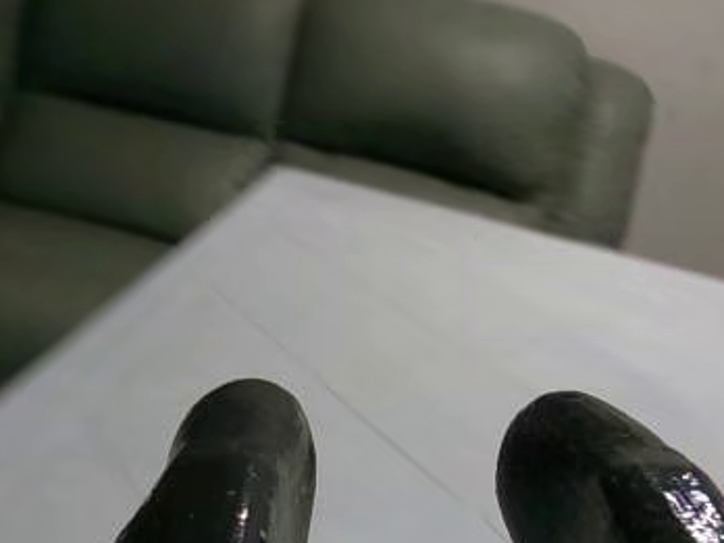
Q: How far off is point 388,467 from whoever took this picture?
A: 32.4 cm from the camera.
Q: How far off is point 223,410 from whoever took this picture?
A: 9.0 cm from the camera.
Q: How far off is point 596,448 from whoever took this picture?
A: 8.3 cm from the camera.
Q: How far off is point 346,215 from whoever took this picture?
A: 73.6 cm from the camera.
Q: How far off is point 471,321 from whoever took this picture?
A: 52.5 cm from the camera.
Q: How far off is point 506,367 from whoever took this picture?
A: 46.2 cm from the camera.
